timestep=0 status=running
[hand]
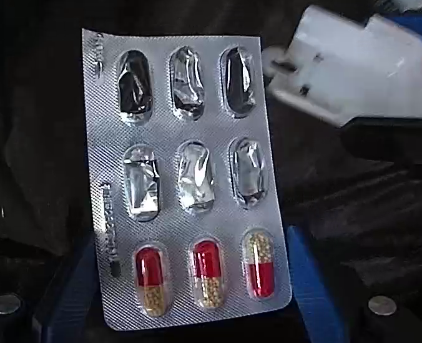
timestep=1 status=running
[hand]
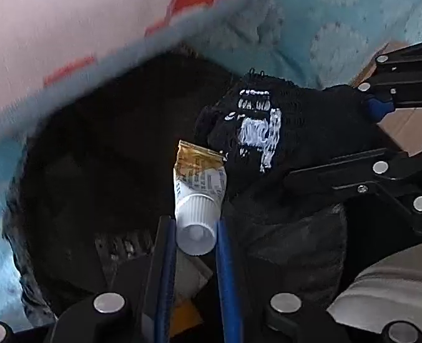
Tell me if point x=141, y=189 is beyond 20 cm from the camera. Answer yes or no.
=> Yes
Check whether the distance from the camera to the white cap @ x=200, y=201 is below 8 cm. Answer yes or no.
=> No
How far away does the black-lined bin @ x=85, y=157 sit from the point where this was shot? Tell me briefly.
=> Close to 27.3 cm.
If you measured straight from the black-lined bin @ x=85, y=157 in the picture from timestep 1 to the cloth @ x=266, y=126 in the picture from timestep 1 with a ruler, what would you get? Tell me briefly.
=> Roughly 15.7 cm in a straight line.
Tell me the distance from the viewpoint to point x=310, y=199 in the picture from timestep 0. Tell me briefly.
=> Depth: 23.0 cm.
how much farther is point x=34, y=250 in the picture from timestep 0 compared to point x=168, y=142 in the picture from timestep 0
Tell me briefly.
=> 3.0 cm farther.
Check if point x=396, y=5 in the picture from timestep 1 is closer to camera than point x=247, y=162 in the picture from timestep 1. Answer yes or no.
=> No
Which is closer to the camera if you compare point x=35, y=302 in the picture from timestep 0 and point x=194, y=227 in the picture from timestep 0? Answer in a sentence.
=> It looks like point x=35, y=302 in the picture from timestep 0 is nearer.
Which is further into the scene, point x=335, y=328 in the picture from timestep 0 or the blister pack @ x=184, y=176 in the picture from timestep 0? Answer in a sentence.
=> The blister pack @ x=184, y=176 in the picture from timestep 0 is further.
